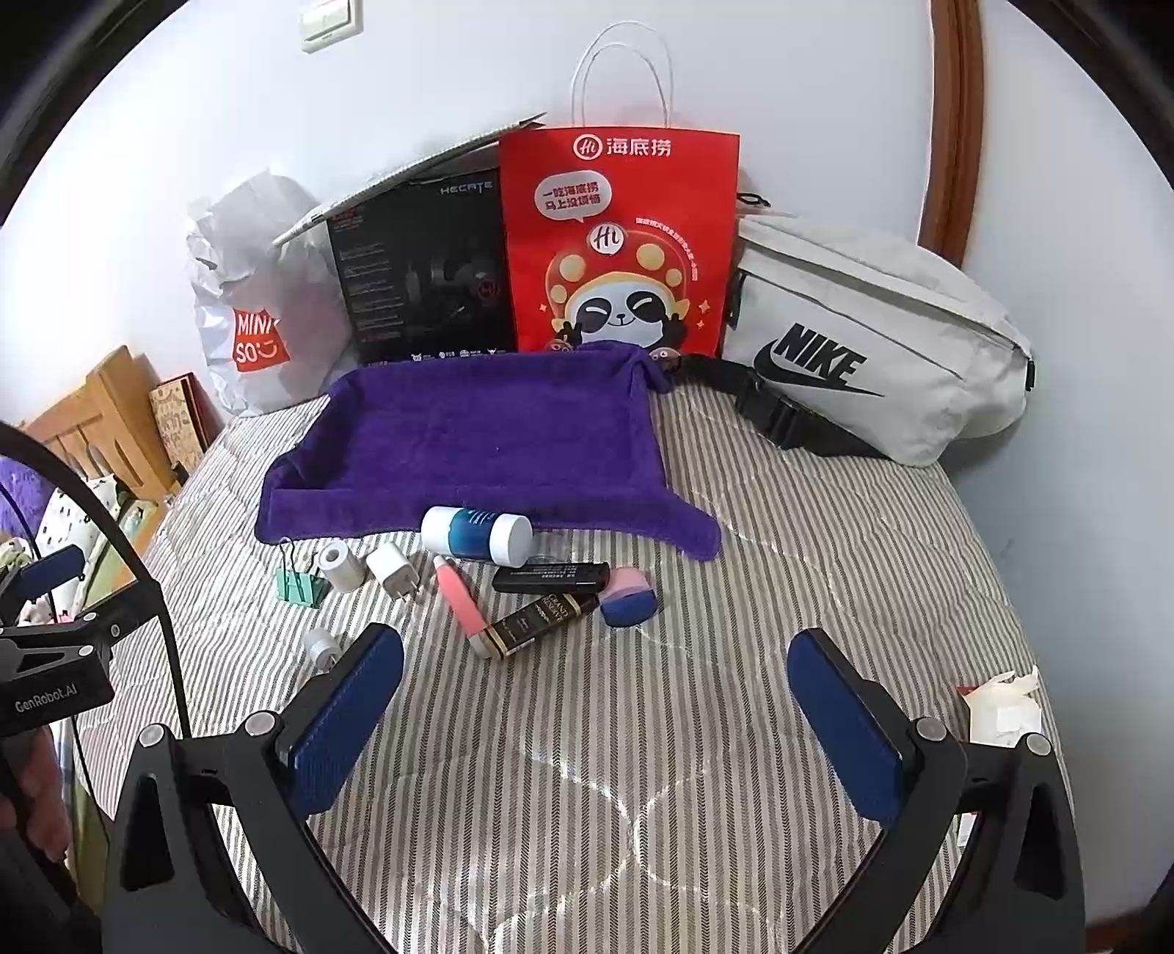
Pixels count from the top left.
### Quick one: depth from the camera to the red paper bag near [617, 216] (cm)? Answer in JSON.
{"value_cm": 37.9}

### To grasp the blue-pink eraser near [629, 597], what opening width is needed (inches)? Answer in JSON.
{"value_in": 1.4}

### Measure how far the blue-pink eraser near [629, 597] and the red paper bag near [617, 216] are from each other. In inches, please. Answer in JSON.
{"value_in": 13.9}

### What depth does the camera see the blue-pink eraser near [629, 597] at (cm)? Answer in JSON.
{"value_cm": 27.6}

